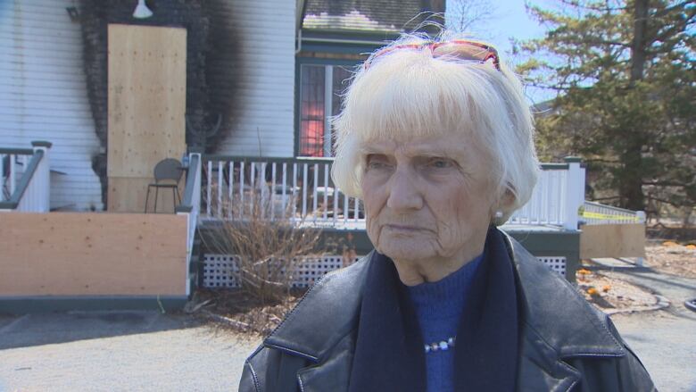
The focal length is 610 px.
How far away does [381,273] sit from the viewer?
1.61 meters

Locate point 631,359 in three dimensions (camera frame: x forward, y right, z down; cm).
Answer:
(144, 67, 38)

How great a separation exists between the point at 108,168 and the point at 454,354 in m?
9.44

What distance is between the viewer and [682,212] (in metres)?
20.9

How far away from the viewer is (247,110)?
1083 cm

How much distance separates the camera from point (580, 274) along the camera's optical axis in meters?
9.89

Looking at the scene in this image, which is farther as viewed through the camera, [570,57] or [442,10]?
[570,57]

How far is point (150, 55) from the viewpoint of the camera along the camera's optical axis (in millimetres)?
9914

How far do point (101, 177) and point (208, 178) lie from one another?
3.13 m

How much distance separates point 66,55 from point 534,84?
15.1 meters

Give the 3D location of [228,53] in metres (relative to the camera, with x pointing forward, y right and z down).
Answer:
(10.77, -2.10, -2.51)

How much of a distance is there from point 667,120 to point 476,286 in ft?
65.6

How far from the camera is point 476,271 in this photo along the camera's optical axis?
5.32 ft

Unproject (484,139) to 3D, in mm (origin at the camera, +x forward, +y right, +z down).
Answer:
(1479, 329, -136)

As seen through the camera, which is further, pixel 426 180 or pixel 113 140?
pixel 113 140

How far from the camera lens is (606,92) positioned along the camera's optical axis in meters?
19.2

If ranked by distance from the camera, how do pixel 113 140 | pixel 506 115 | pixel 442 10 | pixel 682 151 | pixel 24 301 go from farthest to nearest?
pixel 682 151, pixel 442 10, pixel 113 140, pixel 24 301, pixel 506 115

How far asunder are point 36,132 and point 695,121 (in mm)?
17738

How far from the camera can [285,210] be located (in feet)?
24.0

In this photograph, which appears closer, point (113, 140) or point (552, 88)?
point (113, 140)

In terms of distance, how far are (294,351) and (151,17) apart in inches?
378

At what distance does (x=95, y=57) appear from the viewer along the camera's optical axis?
10047 mm

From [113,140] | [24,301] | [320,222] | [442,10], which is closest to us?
[24,301]
